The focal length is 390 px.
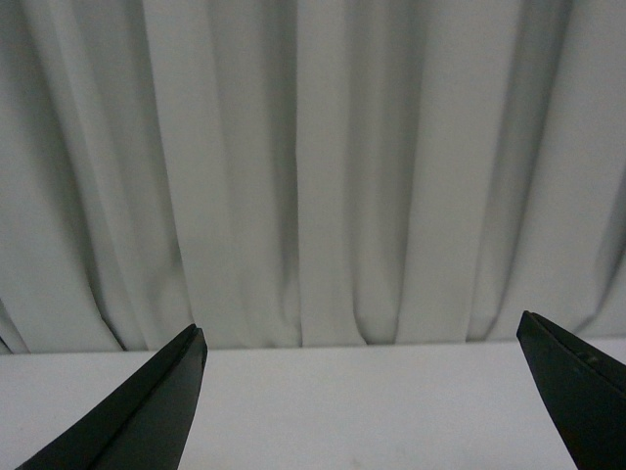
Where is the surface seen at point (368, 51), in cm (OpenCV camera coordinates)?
(5.3, -18.1, 37.3)

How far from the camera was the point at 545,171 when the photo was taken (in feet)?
1.360

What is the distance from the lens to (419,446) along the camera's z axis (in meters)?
0.401

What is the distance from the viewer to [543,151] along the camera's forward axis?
0.405m

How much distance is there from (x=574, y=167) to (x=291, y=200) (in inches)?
12.05

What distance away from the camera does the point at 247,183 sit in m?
0.426

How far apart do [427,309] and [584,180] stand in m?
0.231

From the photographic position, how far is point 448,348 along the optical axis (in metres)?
0.540

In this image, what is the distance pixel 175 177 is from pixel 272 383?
10.88 inches

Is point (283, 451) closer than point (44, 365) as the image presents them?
Yes

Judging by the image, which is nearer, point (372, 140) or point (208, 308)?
point (372, 140)

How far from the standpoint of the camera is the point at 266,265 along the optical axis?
0.481 m

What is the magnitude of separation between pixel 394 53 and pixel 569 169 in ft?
0.736

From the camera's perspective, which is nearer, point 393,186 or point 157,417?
point 157,417

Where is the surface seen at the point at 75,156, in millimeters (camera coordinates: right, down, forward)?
(-273, -96, 443)

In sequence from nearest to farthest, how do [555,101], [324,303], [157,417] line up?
1. [157,417]
2. [555,101]
3. [324,303]

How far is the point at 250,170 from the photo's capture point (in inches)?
16.54

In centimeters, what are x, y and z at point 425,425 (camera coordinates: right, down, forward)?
(12.4, 20.4, 42.5)

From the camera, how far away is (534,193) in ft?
1.401

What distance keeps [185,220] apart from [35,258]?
202 millimetres

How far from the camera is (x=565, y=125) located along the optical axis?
1.280 ft

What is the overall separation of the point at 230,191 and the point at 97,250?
0.207m

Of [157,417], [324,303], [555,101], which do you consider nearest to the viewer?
[157,417]
